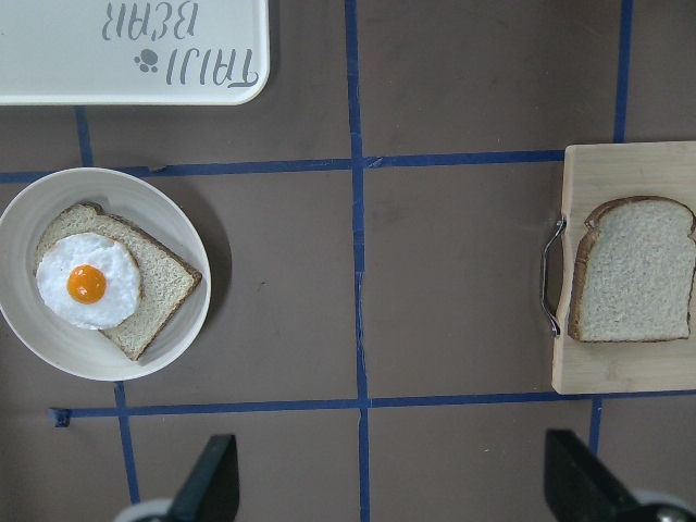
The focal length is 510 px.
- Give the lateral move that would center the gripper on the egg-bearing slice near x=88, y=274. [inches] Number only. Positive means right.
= -9.7
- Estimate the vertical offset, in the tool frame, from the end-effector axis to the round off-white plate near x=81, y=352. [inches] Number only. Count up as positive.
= -2.6
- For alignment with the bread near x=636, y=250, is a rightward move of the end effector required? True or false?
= true
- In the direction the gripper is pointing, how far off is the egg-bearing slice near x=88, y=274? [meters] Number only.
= 0.294
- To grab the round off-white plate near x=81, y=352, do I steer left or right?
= left
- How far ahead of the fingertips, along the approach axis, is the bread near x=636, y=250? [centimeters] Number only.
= 30.0
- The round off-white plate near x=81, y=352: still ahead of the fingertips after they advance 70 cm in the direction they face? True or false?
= false
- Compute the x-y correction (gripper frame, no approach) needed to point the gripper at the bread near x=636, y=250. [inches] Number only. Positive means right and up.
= [9.6, 1.3]
